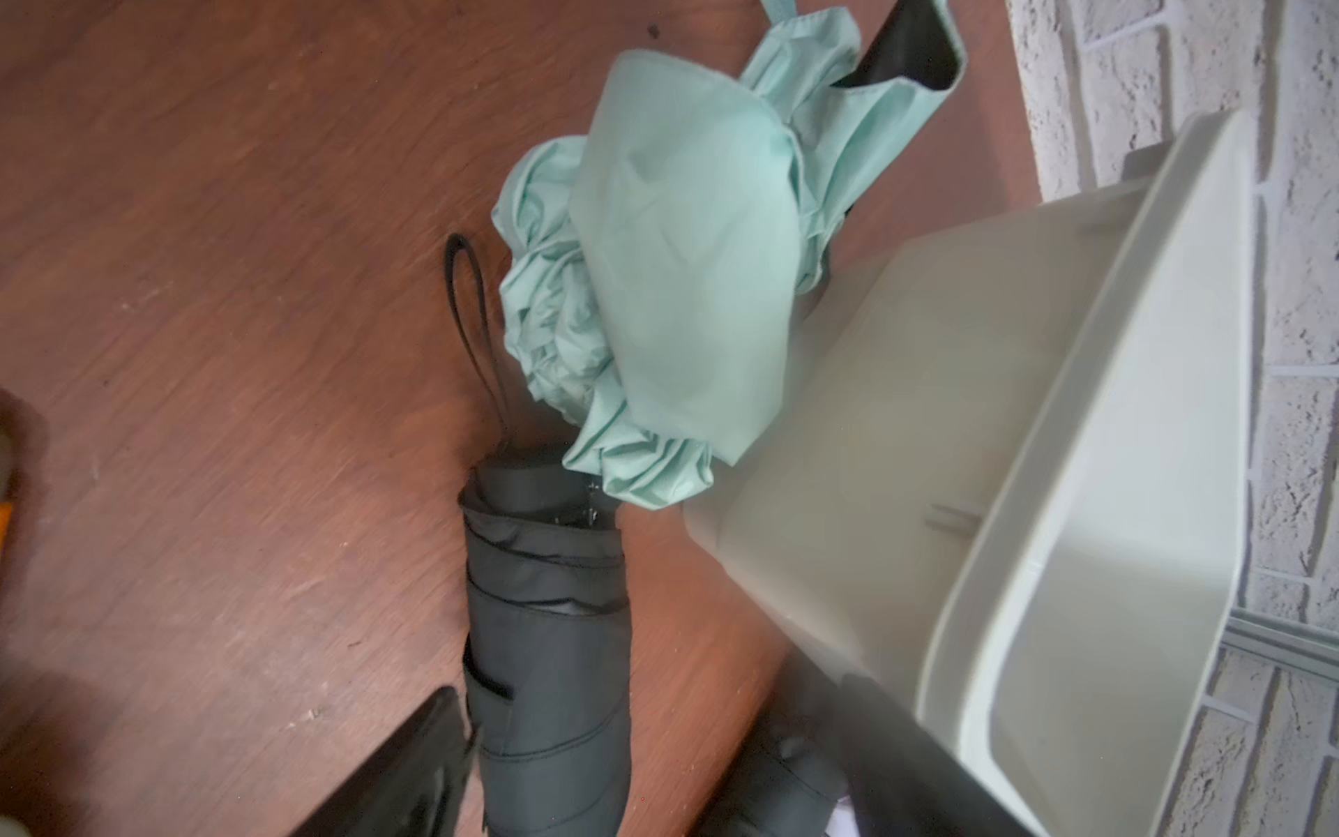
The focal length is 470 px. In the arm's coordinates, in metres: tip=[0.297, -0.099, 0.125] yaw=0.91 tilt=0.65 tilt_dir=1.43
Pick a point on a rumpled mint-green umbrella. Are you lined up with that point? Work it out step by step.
Rumpled mint-green umbrella: at (667, 291)
Where the gripper would land if it went straight down: (538, 563)
Error right in the image ≈ 0.023 m
Error up in the image ≈ 0.079 m
Image right, in the arm's axes = (cos(yaw), sin(yaw)) = (cos(0.91), sin(0.91)) = (0.614, 0.790)
Image up, in the arm's axes = (-sin(yaw), cos(yaw)) = (-0.790, 0.614)
Move = error right × image right + error up × image up = 0.023 × (0.614, 0.790) + 0.079 × (-0.790, 0.614) = (-0.048, 0.067) m
Goal = tip + move = (0.297, -0.099) + (-0.048, 0.067) = (0.249, -0.032) m
Distance to move = √((-0.048)² + 0.067²) = 0.082 m
Lined up (within 0.02 m)? 0.082 ≥ 0.02, so no
